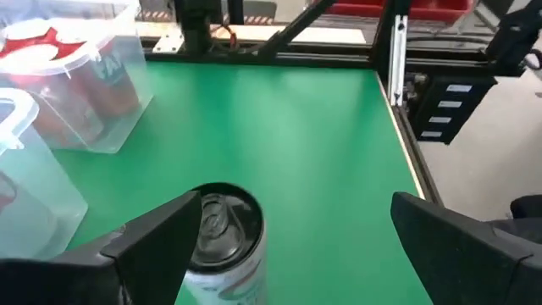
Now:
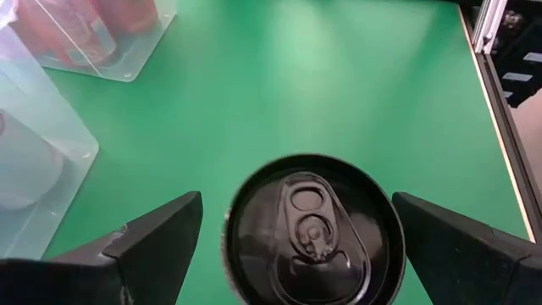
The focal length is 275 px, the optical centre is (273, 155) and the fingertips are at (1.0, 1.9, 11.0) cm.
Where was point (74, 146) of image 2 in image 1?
[66, 209]
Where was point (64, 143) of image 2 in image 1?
[59, 207]
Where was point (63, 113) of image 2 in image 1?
[61, 181]
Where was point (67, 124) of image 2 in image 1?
[63, 191]
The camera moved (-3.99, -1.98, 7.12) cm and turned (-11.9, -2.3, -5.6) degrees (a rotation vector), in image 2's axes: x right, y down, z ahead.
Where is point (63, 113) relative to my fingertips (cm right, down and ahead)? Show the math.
In image 1: (61, 181)
Lens distortion: small
Corrected for the turn = (61, 181) rotated by (11.9, 2.3, 5.6) degrees = (77, 104)
Disparity in x = 77 − 63 = 14 px
Pixels from centre = 77 − 273 = -196 px
Depth = (focal length × move right − pixels from centre × move ahead) / disparity = (275 × (-3.99) − (-196) × 7.12) / 14 = (-1097.25 − (-1395.52)) / 14 = 298.27 / 14 = 21.3 cm
Right of the camera ≈ -16.4 cm
Down from the camera ≈ -3.2 cm
From the fingertips = (right, down, depth) − fingertips = (-16.4, -3.2, 21.3) − (1.0, 1.9, 11.0) = (-17.4, -5.1, 10.3) cm
Would closing now pinch that exact spot? no
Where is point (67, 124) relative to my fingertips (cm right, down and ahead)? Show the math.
In image 1: (63, 191)
Lens distortion: small, but the parallax is too slight for a reliable depth
Depth by eye ≈ 23.1 cm
Right of the camera ≈ -17.5 cm
Down from the camera ≈ -2.6 cm
From the fingertips = (right, down, depth) − fingertips = (-17.5, -2.6, 23.1) − (1.0, 1.9, 11.0) = (-18.5, -4.5, 12.1) cm
Would closing now pinch that exact spot? no
